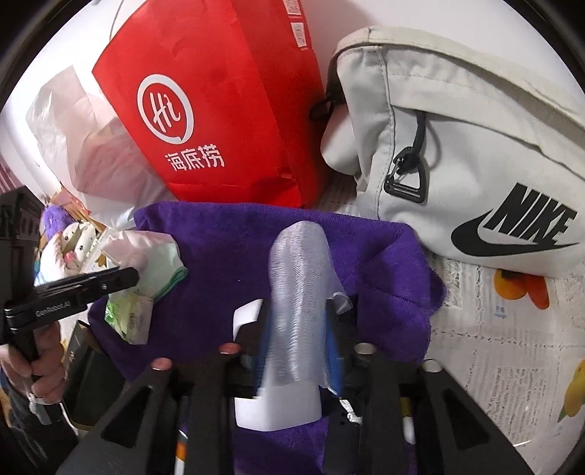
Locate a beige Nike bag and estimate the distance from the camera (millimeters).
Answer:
(475, 153), 98 millimeters

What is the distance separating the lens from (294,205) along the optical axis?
22.0cm

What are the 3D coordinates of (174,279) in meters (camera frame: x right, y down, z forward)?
(-0.137, 0.034, 0.223)

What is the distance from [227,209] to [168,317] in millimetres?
134

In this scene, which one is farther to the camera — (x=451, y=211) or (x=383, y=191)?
(x=383, y=191)

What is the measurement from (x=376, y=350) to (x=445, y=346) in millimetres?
110

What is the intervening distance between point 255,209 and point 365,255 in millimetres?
113

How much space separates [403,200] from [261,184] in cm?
12.8

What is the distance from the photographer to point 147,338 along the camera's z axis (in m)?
0.192

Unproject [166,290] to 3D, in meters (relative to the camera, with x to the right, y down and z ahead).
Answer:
(-0.148, 0.047, 0.220)

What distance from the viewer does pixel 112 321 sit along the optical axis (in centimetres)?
18.5

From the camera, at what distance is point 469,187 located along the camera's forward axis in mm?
113

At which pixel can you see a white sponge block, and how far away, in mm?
[280,405], 96 mm

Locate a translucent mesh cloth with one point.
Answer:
(300, 284)

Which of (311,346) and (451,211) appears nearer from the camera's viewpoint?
(311,346)

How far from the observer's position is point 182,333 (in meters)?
0.191

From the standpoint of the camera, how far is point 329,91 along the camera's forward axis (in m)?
0.187

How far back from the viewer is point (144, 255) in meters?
0.215

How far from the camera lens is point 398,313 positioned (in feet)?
0.416

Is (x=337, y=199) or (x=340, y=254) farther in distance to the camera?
(x=337, y=199)
